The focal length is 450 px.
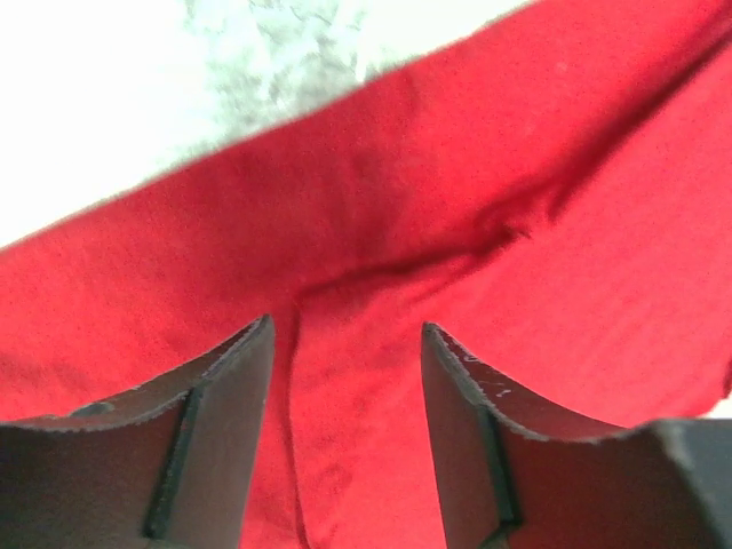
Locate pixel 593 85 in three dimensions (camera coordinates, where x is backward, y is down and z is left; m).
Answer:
(-0.191, -0.083, -0.098)

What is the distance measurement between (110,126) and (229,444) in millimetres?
102

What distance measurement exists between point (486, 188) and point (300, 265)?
87 millimetres

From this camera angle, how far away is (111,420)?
6.6cm

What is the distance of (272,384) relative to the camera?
0.654ft

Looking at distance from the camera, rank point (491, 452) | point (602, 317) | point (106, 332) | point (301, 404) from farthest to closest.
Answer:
point (602, 317) > point (301, 404) > point (106, 332) > point (491, 452)

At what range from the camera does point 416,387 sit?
242 millimetres

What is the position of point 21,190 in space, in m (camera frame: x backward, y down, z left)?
(-0.134, -0.026, 0.104)

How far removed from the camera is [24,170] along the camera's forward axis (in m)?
0.132

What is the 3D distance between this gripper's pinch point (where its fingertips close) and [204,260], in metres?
0.059

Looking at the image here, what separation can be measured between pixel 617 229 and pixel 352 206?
159 millimetres

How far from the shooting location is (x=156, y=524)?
7.1 cm

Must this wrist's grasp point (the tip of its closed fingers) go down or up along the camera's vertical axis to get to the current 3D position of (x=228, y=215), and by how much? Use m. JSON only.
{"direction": "up", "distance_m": 0.040}

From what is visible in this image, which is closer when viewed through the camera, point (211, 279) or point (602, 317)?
point (211, 279)

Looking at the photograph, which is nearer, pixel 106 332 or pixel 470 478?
pixel 470 478

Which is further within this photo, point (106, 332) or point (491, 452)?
point (106, 332)

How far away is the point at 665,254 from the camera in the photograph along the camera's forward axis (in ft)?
0.893

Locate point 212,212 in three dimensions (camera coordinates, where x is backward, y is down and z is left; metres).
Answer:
(-0.156, -0.023, 0.053)

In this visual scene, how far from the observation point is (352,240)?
0.182 m

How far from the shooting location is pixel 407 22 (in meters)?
0.155

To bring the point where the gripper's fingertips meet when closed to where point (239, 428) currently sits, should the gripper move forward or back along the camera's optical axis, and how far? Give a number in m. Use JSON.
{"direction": "back", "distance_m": 0.041}

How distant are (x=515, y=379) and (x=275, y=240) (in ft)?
0.588

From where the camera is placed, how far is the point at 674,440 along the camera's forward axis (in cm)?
3.2

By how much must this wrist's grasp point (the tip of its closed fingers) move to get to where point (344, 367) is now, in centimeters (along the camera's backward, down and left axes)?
(-6.2, 2.5, 0.3)

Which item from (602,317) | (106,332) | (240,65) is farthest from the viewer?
(602,317)

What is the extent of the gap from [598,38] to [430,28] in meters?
0.078

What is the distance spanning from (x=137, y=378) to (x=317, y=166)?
0.107 meters
